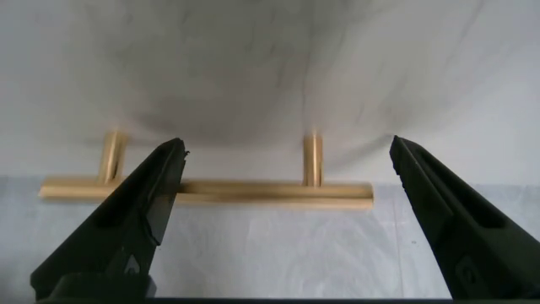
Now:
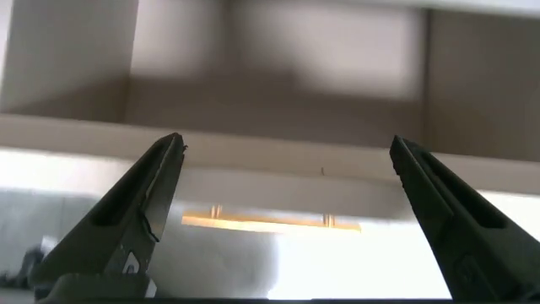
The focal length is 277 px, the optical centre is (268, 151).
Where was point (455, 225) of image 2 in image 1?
on the gripper
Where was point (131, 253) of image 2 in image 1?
on the gripper
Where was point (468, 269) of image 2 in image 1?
on the gripper
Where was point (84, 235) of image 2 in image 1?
on the gripper
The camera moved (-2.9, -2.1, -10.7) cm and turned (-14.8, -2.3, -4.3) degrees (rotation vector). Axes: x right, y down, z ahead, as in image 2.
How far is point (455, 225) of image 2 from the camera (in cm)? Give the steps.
Match in image 1: it moves with the camera, so can't triangulate
Estimated depth ≈ 8.2 cm
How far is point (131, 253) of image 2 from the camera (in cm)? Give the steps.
Match in image 1: it moves with the camera, so can't triangulate
Estimated depth ≈ 7.7 cm
